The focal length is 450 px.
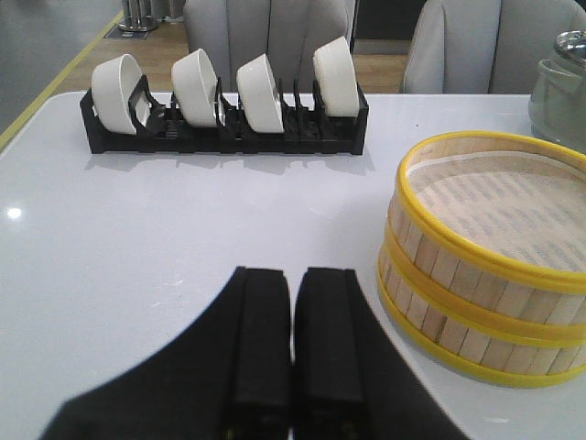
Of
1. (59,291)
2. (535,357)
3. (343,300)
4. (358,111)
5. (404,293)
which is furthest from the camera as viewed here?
(358,111)

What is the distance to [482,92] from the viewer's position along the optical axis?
1.087 meters

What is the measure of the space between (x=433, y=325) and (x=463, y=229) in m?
0.090

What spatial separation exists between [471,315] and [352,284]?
11.55 inches

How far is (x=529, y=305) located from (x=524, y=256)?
6.2 centimetres

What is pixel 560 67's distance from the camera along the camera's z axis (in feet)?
2.247

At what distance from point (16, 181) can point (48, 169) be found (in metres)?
0.044

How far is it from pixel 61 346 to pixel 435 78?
89.1cm

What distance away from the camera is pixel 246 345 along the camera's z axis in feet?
0.274

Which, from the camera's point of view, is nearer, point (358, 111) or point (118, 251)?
point (118, 251)

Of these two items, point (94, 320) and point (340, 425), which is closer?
point (340, 425)

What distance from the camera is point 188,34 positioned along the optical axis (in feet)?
4.693

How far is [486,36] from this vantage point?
3.432ft

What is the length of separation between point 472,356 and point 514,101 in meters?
0.666

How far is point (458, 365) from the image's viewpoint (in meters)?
0.394

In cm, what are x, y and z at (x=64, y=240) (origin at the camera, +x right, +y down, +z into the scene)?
(-25.8, 4.6, 50.8)

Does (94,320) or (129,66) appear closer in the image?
(94,320)

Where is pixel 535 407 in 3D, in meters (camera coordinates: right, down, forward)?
(0.199, 0.171, 0.373)

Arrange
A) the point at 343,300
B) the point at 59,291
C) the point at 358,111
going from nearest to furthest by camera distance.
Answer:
the point at 343,300, the point at 59,291, the point at 358,111

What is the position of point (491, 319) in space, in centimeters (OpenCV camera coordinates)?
(15.4, 9.3, 35.2)

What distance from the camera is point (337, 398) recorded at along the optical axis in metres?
0.072

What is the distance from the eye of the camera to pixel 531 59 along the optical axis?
1054 millimetres

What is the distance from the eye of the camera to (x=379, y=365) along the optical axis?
80 mm
